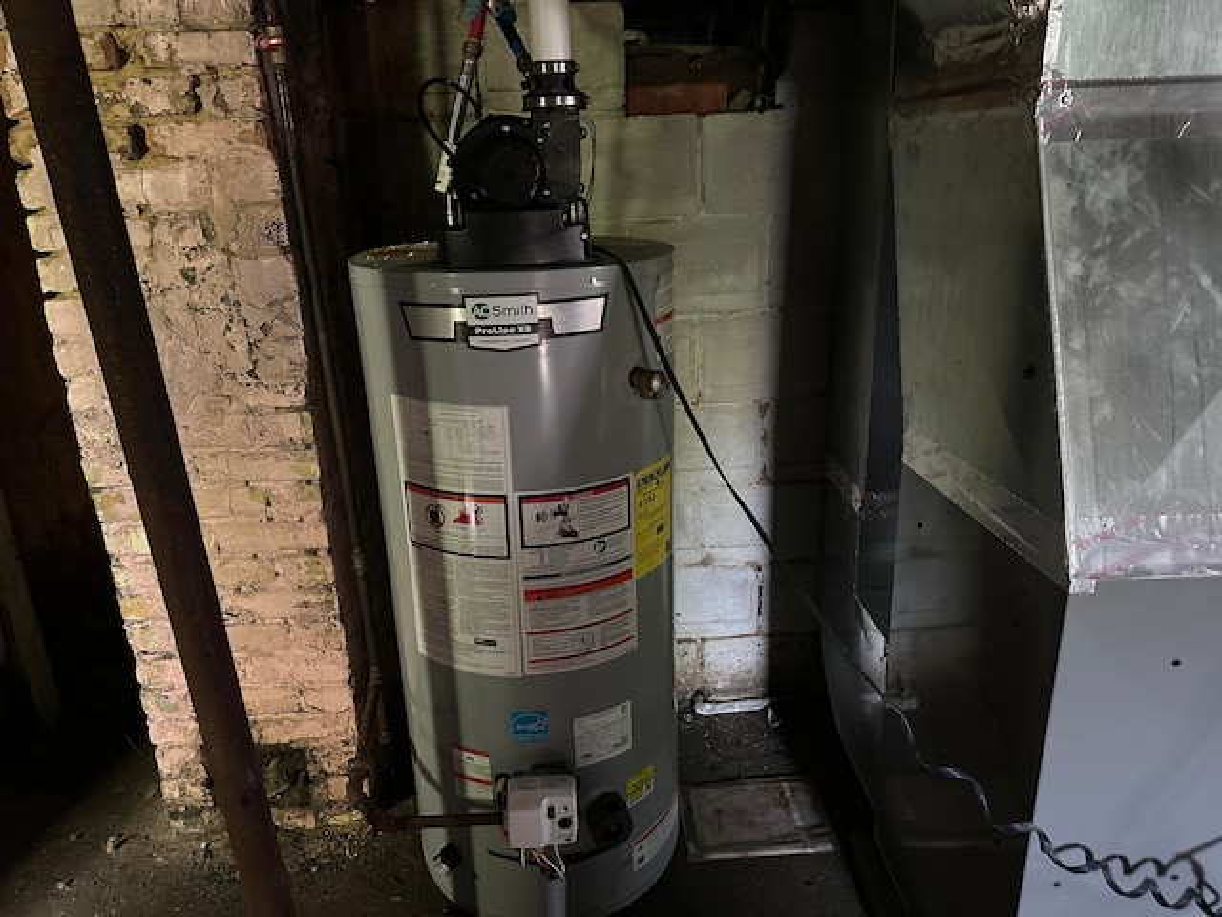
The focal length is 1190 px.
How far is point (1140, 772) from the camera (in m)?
1.67
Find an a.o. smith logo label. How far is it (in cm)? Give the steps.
Location: (501, 321)
Endpoints: (466, 321), (537, 321)
Span in pixels = 537 - 466 = 71 px
Real span ~ 10.8 cm
Distance from the camera = focal length * real span / span in pixels = 1190 * 10.8 / 71 = 181.0 cm
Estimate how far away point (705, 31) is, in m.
2.64
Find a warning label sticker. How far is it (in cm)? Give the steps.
Location: (461, 535)
Endpoints: (443, 404), (478, 673)
Span in pixels = sqrt((478 - 443)**2 + (673 - 404)**2) = 271 px
Real span ~ 44.5 cm
Distance from the camera = focal length * real span / span in pixels = 1190 * 44.5 / 271 = 195.4 cm
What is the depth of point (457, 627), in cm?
202.6
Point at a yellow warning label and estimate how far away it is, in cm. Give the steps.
Location: (652, 516)
Endpoints: (646, 574), (655, 463)
Span in pixels = sqrt((655 - 646)**2 + (574 - 463)**2) = 111 px
Real span ~ 19.2 cm
Distance from the camera = focal length * real span / span in pixels = 1190 * 19.2 / 111 = 205.8 cm
